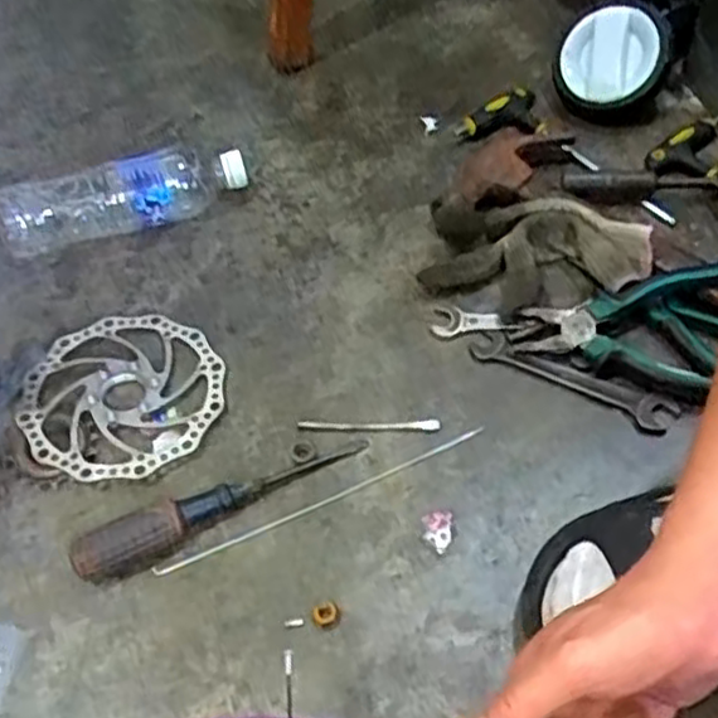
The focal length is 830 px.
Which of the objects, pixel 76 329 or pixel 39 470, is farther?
pixel 76 329

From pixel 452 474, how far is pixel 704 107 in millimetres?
457

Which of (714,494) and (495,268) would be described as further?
(495,268)

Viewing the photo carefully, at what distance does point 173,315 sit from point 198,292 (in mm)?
32

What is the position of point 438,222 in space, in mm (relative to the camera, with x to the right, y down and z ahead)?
(68, -115, 701)

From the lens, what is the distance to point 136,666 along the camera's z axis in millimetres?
546

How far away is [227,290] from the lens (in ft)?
2.349

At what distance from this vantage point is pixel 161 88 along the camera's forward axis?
86.7cm

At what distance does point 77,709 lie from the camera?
53.3cm

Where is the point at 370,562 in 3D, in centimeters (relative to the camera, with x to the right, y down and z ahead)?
(0.8, 14.0, 57.2)

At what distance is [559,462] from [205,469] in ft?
0.851

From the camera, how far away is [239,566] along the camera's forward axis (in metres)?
0.577

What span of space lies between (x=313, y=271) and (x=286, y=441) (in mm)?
163

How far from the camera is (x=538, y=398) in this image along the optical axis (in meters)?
0.626

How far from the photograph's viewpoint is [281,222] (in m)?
0.751

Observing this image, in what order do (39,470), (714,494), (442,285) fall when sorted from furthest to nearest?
(442,285) > (39,470) > (714,494)

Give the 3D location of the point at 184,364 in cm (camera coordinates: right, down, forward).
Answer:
(-13.8, 0.4, 66.3)

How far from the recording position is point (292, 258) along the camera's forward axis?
724mm

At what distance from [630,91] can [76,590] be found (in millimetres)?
623

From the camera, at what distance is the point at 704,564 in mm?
375

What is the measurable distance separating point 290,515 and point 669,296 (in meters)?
0.337

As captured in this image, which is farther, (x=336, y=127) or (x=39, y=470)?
(x=336, y=127)

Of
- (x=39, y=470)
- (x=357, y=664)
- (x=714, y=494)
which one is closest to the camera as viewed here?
(x=714, y=494)
